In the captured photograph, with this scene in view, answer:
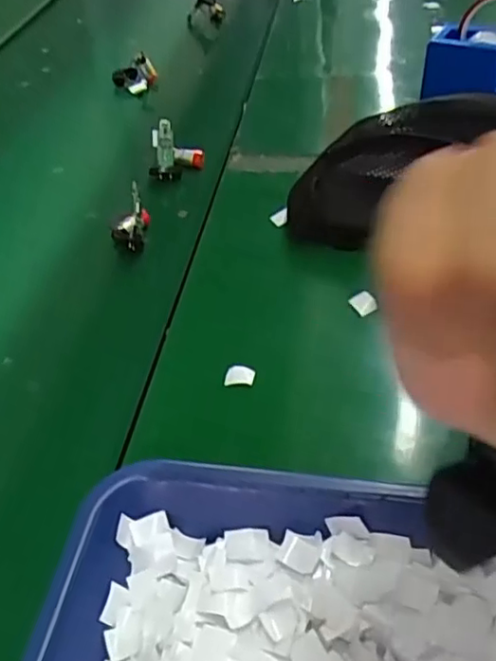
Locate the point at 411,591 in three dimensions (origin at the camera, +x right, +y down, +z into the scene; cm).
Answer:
(7.7, 12.3, 29.1)

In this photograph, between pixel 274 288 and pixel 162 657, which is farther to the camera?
pixel 274 288

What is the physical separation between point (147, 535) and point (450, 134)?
425 mm

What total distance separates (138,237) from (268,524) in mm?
290

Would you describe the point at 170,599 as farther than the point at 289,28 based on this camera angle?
No

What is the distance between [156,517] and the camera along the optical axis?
333 millimetres

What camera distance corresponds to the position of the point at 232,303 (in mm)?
526

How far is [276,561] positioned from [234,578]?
0.89 inches

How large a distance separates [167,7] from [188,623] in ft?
3.787

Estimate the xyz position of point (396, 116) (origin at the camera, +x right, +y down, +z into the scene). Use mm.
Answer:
(130, -187, 542)

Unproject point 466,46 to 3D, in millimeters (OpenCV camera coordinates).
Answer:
(217, -282, 621)

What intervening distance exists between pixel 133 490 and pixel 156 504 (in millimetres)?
16

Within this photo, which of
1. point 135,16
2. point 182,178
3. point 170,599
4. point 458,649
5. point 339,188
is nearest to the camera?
point 458,649

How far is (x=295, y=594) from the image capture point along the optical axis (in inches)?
11.67

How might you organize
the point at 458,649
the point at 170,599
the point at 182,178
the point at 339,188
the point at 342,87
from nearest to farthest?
the point at 458,649
the point at 170,599
the point at 339,188
the point at 182,178
the point at 342,87

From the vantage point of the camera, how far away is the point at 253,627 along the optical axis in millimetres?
290

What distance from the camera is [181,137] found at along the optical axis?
769mm

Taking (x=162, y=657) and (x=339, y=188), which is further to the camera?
(x=339, y=188)

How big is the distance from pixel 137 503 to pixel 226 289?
0.235m

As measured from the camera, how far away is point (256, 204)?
1.862ft

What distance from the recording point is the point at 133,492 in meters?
0.329

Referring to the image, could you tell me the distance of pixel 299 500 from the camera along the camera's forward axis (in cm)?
32.3

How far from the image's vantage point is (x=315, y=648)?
276 mm
